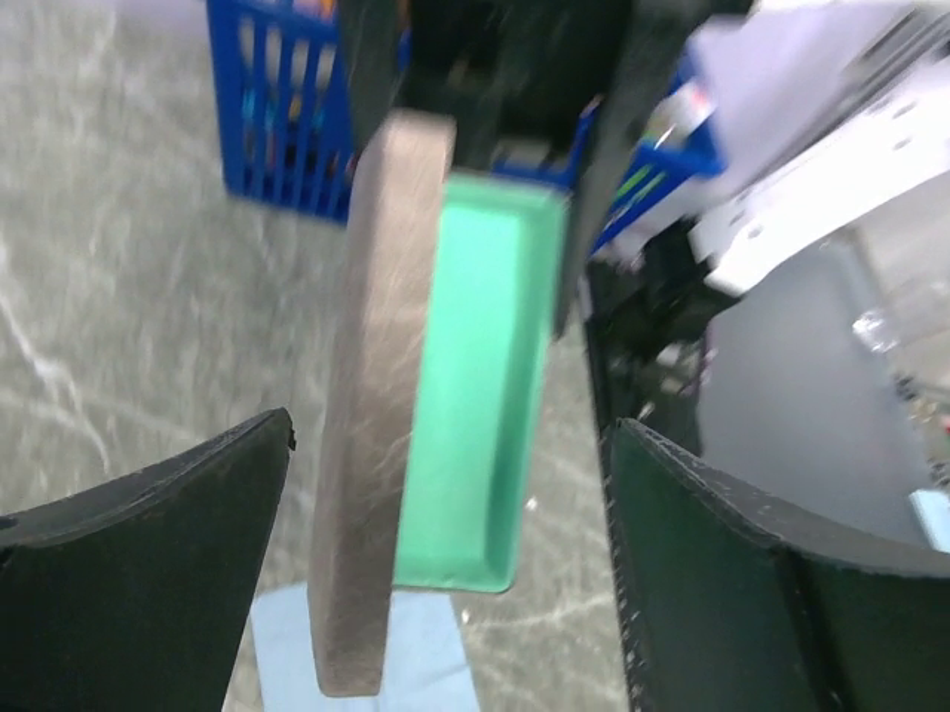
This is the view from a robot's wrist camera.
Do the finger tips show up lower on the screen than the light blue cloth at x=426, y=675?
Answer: No.
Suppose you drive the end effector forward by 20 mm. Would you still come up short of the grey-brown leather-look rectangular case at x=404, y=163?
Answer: yes
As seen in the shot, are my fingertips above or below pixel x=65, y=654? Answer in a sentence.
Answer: In the shot, the fingertips are above pixel x=65, y=654.
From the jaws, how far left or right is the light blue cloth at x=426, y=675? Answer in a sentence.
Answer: The left/right gap between the gripper fingers and the light blue cloth at x=426, y=675 measures 25 mm to the left.
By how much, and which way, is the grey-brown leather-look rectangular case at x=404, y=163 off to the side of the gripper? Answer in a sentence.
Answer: The off-center distance of the grey-brown leather-look rectangular case at x=404, y=163 from the gripper centerline is 12 mm to the left.
